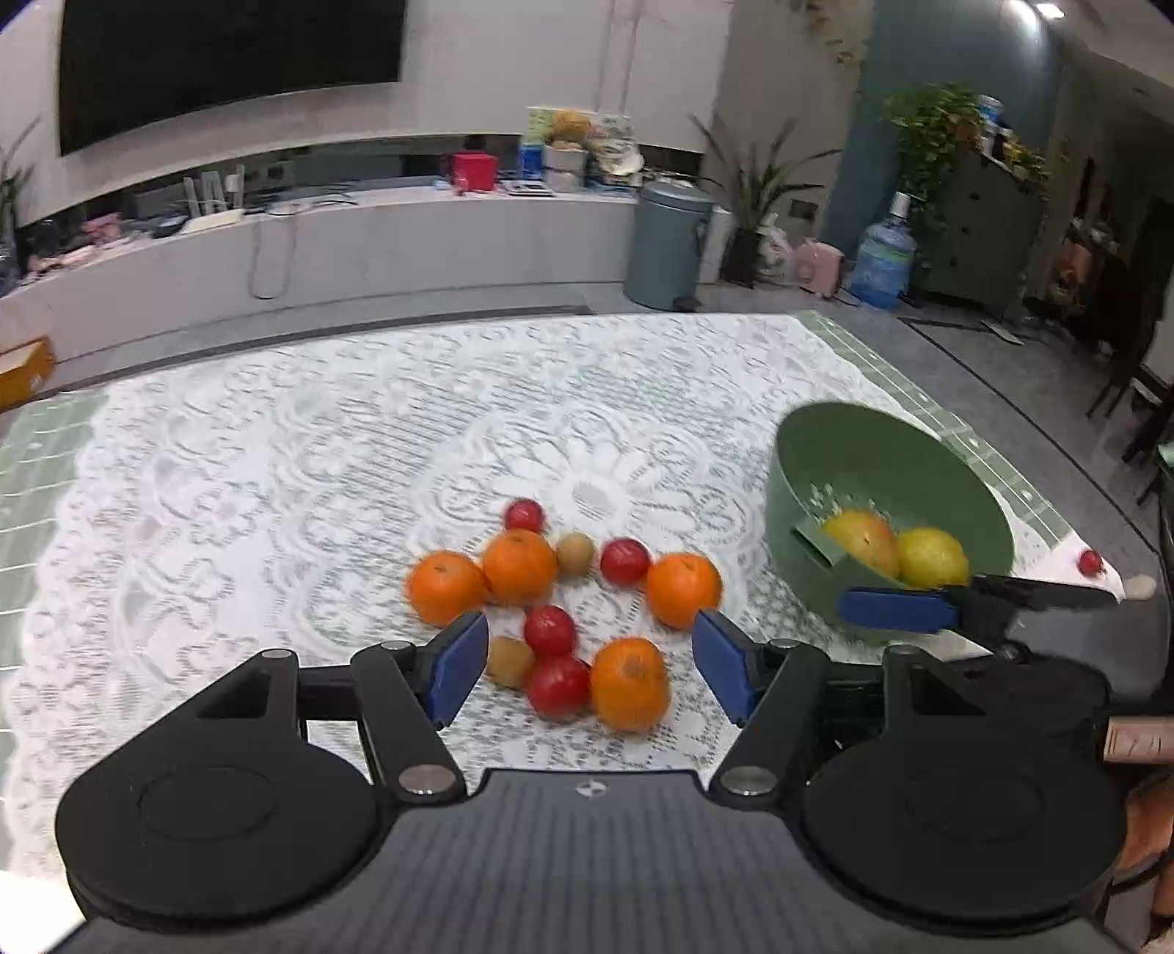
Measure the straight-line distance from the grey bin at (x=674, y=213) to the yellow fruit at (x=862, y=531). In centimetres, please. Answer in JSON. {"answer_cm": 149.7}
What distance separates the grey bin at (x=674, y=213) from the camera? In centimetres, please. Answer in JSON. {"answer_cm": 152.7}
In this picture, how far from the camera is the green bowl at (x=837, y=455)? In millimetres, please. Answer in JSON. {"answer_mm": 414}
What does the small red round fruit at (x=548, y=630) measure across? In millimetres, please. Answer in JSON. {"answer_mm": 28}
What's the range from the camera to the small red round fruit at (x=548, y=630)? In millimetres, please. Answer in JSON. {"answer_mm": 281}
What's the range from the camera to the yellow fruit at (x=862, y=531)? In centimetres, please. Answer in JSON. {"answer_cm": 31.7}
